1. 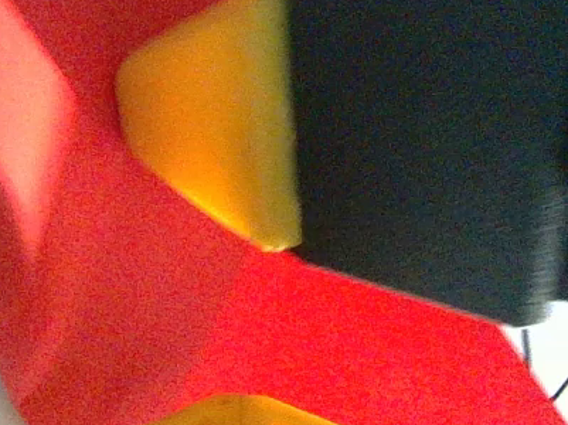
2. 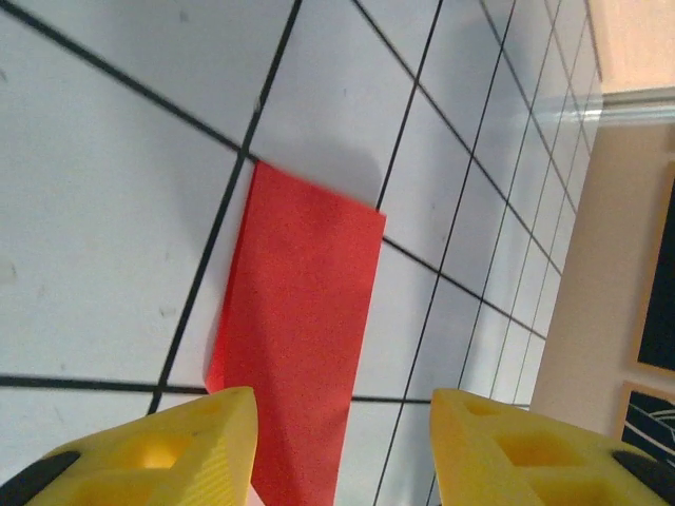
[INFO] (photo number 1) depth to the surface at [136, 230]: 9.9 cm
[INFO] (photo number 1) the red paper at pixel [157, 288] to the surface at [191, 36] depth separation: 3.1 cm
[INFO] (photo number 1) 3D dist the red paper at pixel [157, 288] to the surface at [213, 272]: 1.2 cm
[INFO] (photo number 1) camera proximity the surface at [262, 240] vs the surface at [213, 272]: The surface at [262, 240]
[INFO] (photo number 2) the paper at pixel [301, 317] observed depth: 21.2 cm
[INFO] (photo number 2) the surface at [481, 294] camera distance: 39.7 cm
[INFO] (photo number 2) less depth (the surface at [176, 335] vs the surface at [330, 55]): The surface at [176, 335]
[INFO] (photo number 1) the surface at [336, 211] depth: 7.2 cm
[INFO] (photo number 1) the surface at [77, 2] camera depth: 8.6 cm
